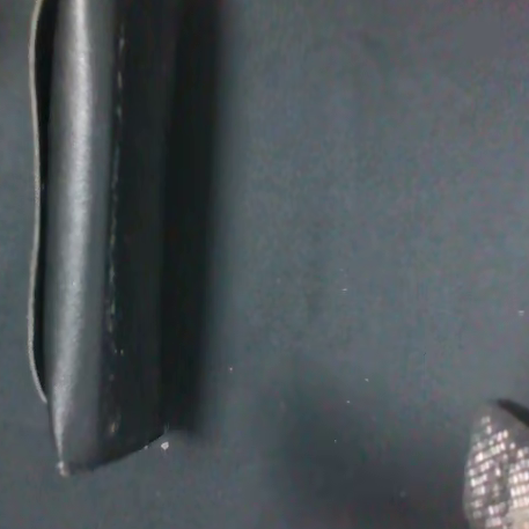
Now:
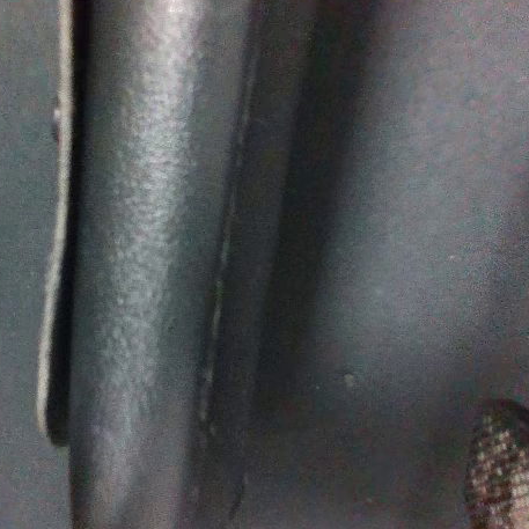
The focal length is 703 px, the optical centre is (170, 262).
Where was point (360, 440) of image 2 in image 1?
[248, 416]
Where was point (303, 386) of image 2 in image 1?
[206, 378]
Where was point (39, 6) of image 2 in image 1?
[31, 153]
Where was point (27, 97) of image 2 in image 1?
[24, 204]
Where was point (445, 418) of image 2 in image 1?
[301, 396]
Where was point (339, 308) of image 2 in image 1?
[222, 323]
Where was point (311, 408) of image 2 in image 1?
[213, 394]
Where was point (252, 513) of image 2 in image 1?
[182, 478]
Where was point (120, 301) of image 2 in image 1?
[66, 270]
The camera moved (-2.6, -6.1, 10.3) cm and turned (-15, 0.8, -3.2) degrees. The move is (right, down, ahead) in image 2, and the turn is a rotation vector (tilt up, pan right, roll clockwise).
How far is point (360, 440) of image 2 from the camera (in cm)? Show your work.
Match in image 1: (248, 416)
Lens distortion: small
Corrected for the turn = (248, 416) rotated by (15, -0.8, 3.2) degrees = (233, 233)
Shift in y = 233 - 440 = -207 px
Pixels from centre = 233 - 262 = -29 px
Depth = (focal length * move down - pixels from centre * move ahead) / shift = (703 * (-6.1) - (-29) * 10.3) / (-207) = (-4288.3 - (-298.7)) / (-207) = -3989.6 / (-207) = 19.3 cm
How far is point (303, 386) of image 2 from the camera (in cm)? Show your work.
Match in image 1: (206, 378)
Lens distortion: small
Corrected for the turn = (206, 378) rotated by (15, -0.8, 3.2) degrees = (195, 194)
Shift in y = 194 - 386 = -192 px
Pixels from centre = 194 - 262 = -68 px
Depth = (focal length * move down - pixels from centre * move ahead) / shift = (703 * (-6.1) - (-68) * 10.3) / (-192) = (-4288.3 - (-700.4)) / (-192) = -3587.9 / (-192) = 18.7 cm
